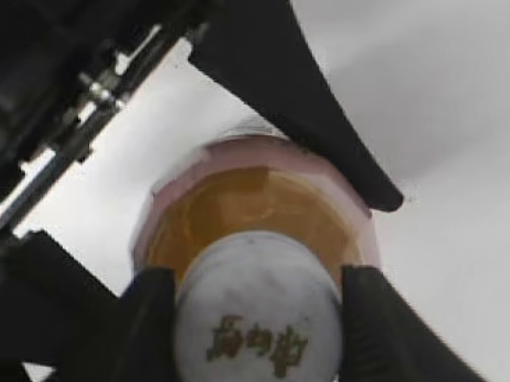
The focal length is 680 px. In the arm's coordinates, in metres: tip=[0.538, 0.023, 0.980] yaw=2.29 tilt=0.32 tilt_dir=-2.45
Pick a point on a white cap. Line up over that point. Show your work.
White cap: pixel (257, 345)
Where the gripper would land: (260, 320)
Gap right in the picture ≈ -0.001 m
Gap up in the picture ≈ 0.001 m
Picture right, in the arm's axes = (cos(yaw), sin(yaw)) = (cos(2.29), sin(2.29)) = (-0.659, 0.752)
Picture up, in the arm's axes = (-sin(yaw), cos(yaw)) = (-0.752, -0.659)
Move = gap right * picture right + gap up * picture up = -0.001 * (-0.659, 0.752) + 0.001 * (-0.752, -0.659) = (0.000, -0.001) m
New position = tip + move = (0.538, 0.023) + (0.000, -0.001) = (0.538, 0.022) m
Distance to move = sqrt(0.000^2 + (-0.001)^2) = 0.001 m
Lined up before the move (within 0.02 m)? 0.001 < 0.02, so yes
